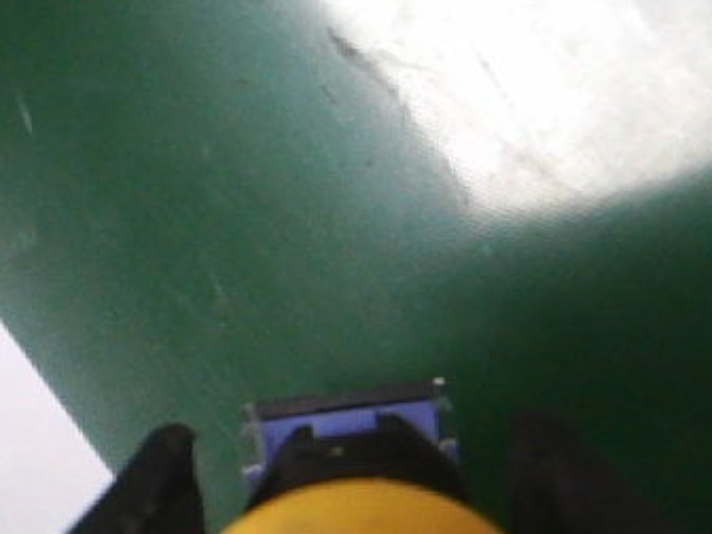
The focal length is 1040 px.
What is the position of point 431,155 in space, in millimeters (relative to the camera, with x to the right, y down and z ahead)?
(14, -21, 193)

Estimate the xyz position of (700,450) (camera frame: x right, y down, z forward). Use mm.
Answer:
(60, 32, 184)

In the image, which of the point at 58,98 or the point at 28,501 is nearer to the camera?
the point at 58,98

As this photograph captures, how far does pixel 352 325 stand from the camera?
19.7 cm

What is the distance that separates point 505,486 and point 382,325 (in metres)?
0.036

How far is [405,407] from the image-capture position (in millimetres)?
133

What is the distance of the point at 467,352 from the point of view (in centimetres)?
19.2

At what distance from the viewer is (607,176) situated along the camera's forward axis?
0.186m

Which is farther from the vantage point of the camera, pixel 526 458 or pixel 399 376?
pixel 399 376

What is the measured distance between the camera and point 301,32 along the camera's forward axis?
0.197m

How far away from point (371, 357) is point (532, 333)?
0.030 metres

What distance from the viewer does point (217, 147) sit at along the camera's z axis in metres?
0.201

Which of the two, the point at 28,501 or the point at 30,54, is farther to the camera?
the point at 28,501

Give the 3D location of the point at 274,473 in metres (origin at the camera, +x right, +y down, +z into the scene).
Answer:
(-0.009, 0.022, 0.113)

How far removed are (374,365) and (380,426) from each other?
0.239ft

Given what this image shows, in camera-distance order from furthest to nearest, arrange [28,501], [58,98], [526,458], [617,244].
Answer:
[28,501] > [58,98] > [617,244] > [526,458]

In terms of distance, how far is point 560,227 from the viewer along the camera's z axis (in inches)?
7.41

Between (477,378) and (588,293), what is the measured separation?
25 millimetres

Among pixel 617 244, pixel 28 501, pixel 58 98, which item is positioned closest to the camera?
pixel 617 244

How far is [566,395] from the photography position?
0.619 feet

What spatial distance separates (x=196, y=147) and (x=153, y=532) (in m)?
0.122

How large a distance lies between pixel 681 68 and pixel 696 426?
2.46 inches

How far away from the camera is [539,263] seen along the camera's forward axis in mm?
189
